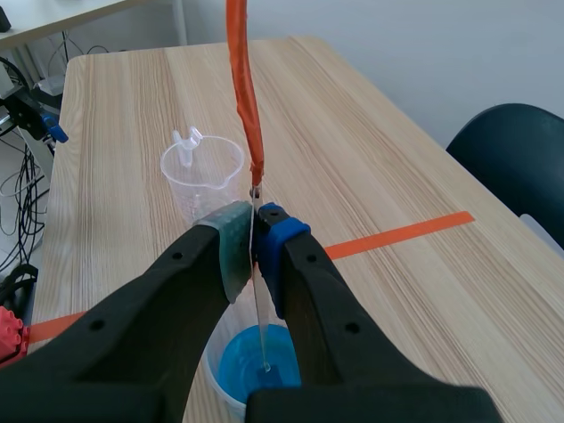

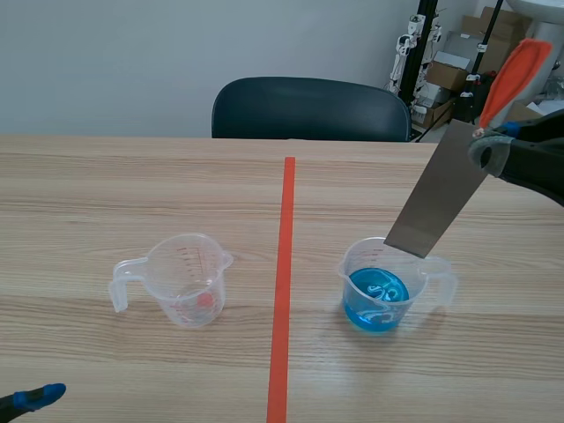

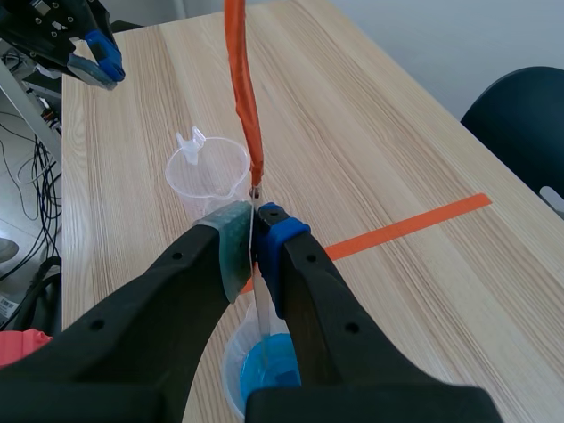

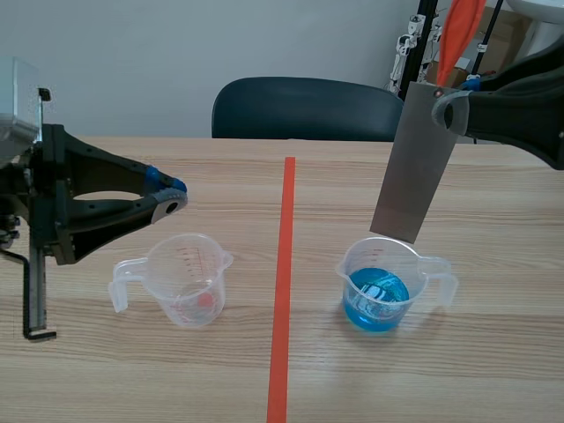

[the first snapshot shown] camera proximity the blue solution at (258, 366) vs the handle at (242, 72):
The handle.
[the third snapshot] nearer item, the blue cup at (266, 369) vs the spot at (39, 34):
The spot at (39, 34).
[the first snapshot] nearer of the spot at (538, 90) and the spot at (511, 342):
The spot at (511, 342).
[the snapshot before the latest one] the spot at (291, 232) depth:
10.0 cm.
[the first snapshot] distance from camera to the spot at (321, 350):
6.6 cm.
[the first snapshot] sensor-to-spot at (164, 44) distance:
162.5 cm.
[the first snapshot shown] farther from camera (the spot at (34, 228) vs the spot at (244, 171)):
The spot at (34, 228).
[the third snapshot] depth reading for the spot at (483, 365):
33.7 cm.
